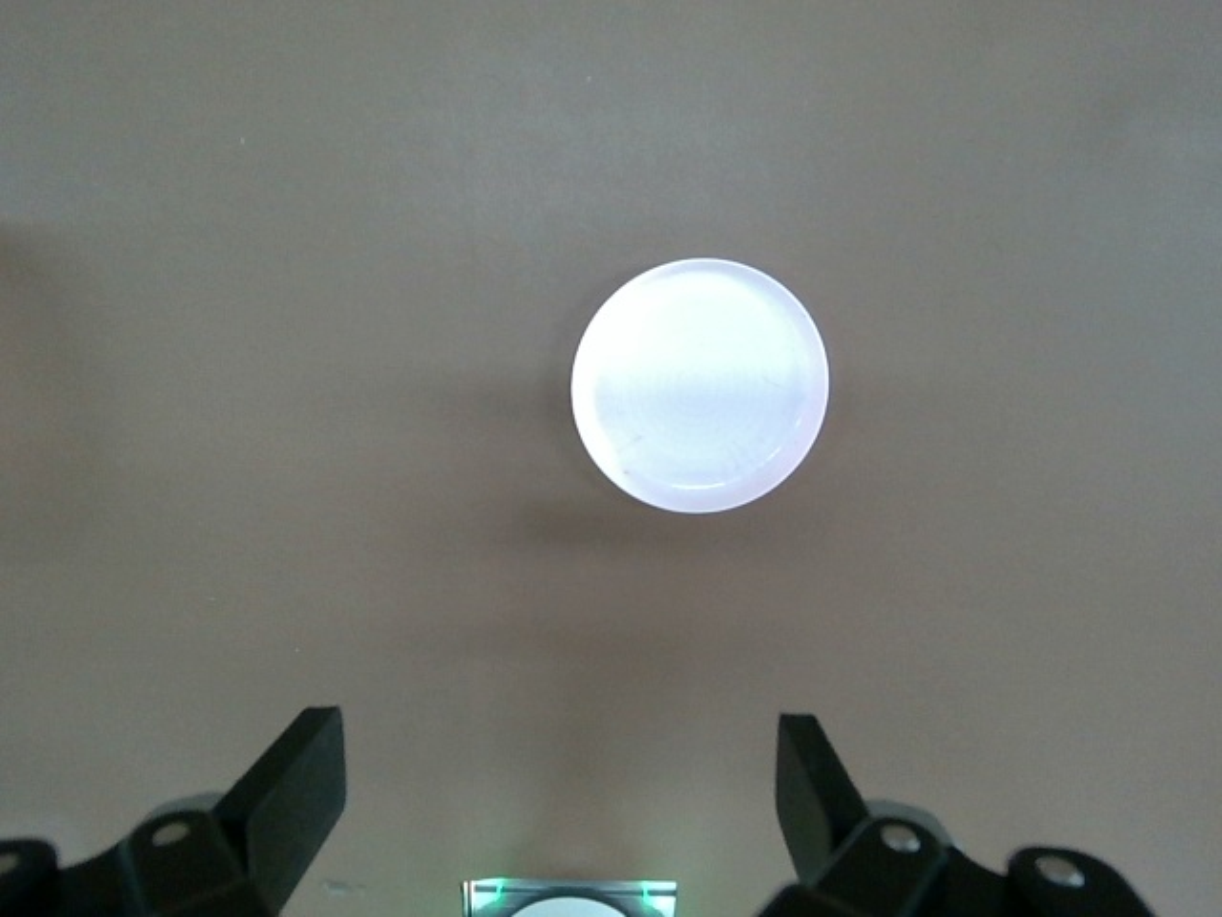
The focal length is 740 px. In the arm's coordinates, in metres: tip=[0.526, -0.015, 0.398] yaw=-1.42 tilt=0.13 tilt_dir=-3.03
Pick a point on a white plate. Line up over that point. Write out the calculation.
White plate: at (701, 362)
Spot straight below the gripper: (597, 414)
Offset right in the image ≈ 0.076 m
Offset up in the image ≈ 0.037 m
Image right, in the arm's axes = (cos(yaw), sin(yaw)) = (cos(-1.42), sin(-1.42)) = (0.150, -0.989)
Image up, in the arm's axes = (-sin(yaw), cos(yaw)) = (0.989, 0.150)
Move = offset right × image right + offset up × image up = 0.076 × (0.150, -0.989) + 0.037 × (0.989, 0.150) = (0.048, -0.070) m
Goal = tip + move = (0.526, -0.015) + (0.048, -0.070) = (0.574, -0.085) m
Length of the move = √(0.048² + (-0.070)²) = 0.085 m
Already lined up (within 0.02 m)? 0.085 ≥ 0.02, so no
